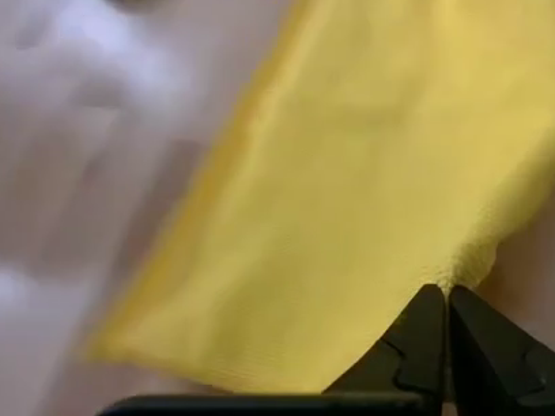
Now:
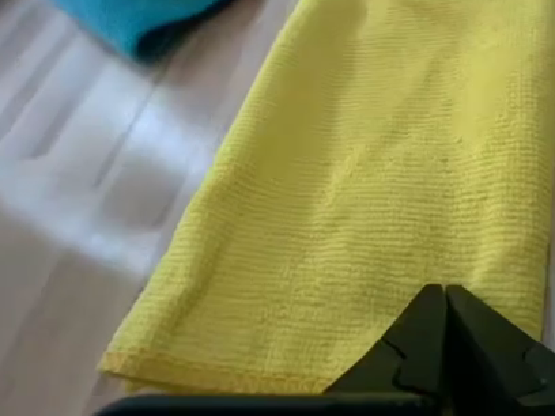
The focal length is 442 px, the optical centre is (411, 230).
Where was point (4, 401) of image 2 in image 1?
[20, 198]
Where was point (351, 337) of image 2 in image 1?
[215, 180]
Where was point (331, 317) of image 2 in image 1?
[207, 170]
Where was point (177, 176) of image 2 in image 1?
[132, 86]
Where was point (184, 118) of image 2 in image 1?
[139, 48]
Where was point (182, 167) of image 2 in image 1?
[136, 81]
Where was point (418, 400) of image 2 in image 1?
on the gripper
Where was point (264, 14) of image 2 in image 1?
out of view
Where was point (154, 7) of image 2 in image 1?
out of view
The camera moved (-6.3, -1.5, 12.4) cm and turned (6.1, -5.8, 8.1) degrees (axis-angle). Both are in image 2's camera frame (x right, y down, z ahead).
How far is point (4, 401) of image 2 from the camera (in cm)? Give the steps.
Same point in image 1: (20, 198)
Lens distortion: too large to triangulate
Depth ≈ 13.5 cm
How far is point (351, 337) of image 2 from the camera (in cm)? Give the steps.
Same point in image 1: (215, 180)
Lens distortion: small
Corrected for the turn = (215, 180) rotated by (-6.1, 5.8, -8.1) degrees = (265, 252)
Disparity in x = 265 − 351 = -86 px
Pixels from centre = 265 − 411 = -146 px
Depth = (focal length × move right − pixels from centre × move ahead) ÷ disparity = (442 × (-6.3) − (-146) × 12.4) ÷ (-86) = (-2784.6 − (-1810.4)) ÷ (-86) = -974.2 ÷ (-86) = 11.3 cm
